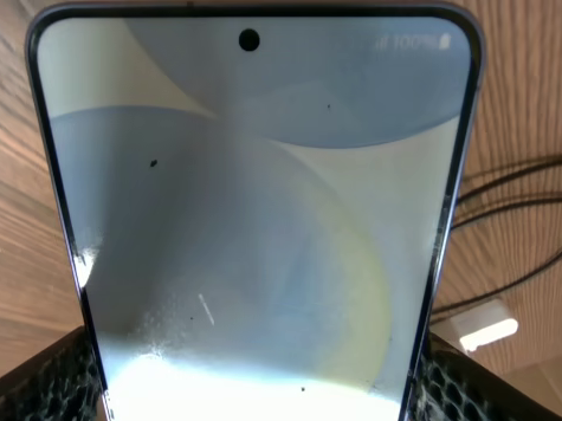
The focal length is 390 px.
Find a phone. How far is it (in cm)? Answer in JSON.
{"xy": [254, 125], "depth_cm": 6.8}
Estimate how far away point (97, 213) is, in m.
0.076
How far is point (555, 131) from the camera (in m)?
0.219
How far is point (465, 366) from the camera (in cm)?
7.2
